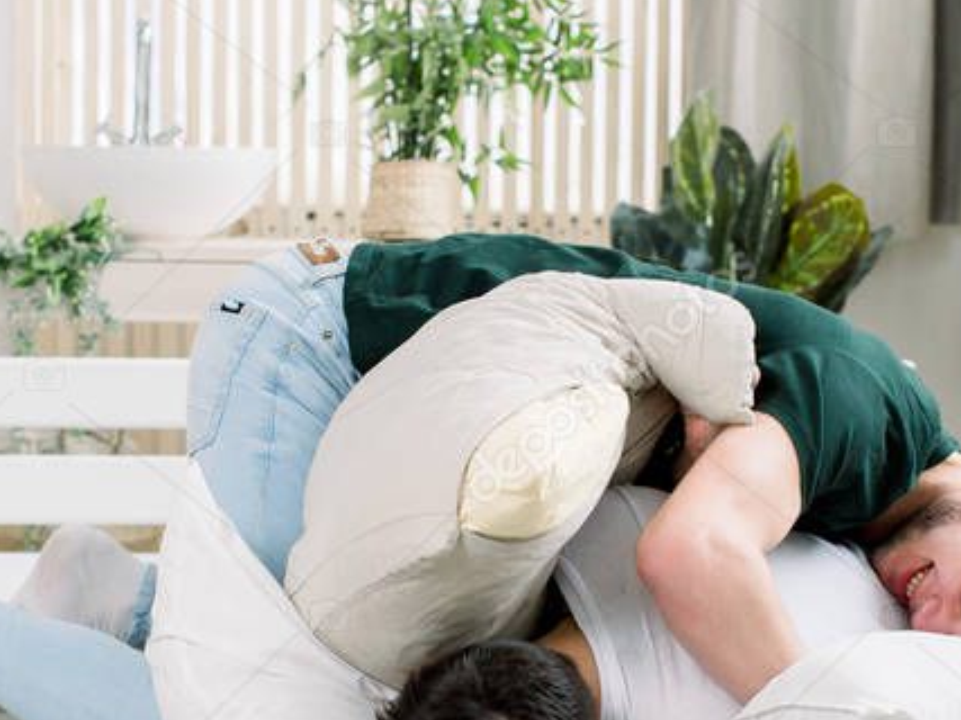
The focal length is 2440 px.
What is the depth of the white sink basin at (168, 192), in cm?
378.3
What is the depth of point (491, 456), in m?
1.63
